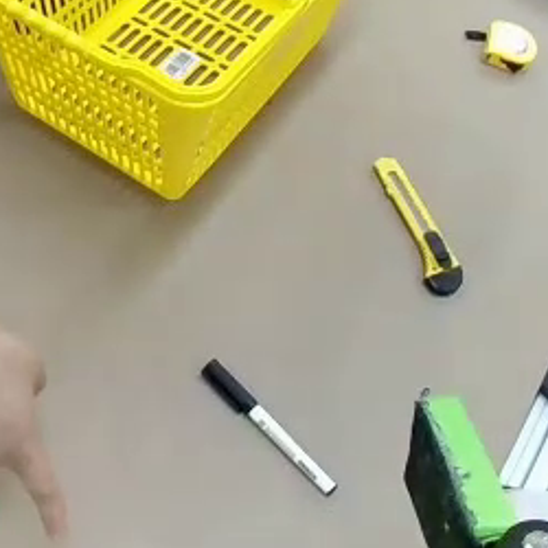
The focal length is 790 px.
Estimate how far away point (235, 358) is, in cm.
61.4
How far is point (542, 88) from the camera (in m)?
0.808
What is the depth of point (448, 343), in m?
0.630
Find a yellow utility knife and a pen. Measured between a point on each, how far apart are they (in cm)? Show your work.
Yellow utility knife: pixel (439, 261), depth ≈ 66.2 cm
Pen: pixel (229, 389), depth ≈ 59.0 cm
Offset across the image ≈ 21.0 cm
Depth offset = 66.2 − 59.0 = 7.2 cm
Total distance = √(offset across the image² + depth offset²) = √(21.0² + 7.2²) = 22.2 cm
